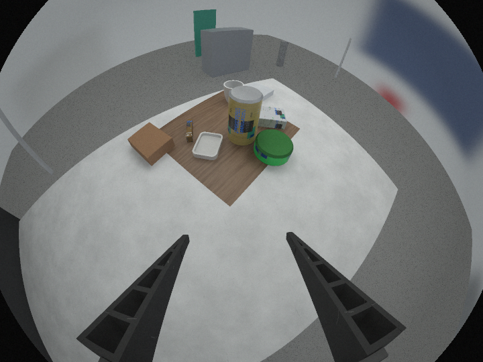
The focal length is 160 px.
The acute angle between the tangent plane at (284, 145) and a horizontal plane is 0 degrees.
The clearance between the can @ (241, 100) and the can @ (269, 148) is 0.6 cm.
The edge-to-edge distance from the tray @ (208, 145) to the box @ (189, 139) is 1.2 cm.
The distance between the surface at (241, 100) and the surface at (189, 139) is 15.5 cm.
